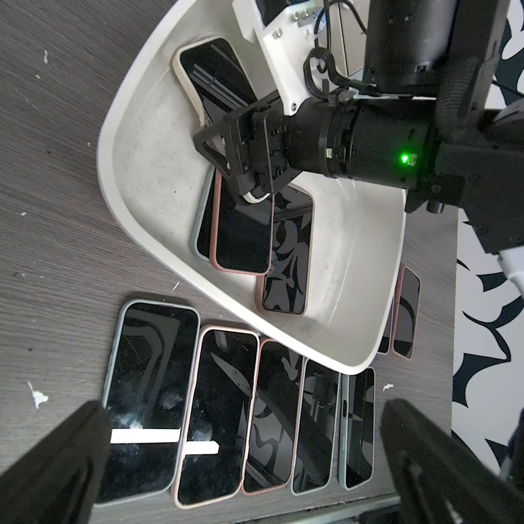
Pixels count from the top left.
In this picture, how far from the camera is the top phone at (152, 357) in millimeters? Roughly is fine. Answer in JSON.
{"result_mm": 262}
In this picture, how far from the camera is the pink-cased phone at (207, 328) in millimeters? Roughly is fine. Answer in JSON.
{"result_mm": 296}
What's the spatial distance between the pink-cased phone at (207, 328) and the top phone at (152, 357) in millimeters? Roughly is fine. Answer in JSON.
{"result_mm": 60}
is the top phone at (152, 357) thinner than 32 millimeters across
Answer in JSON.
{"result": false}
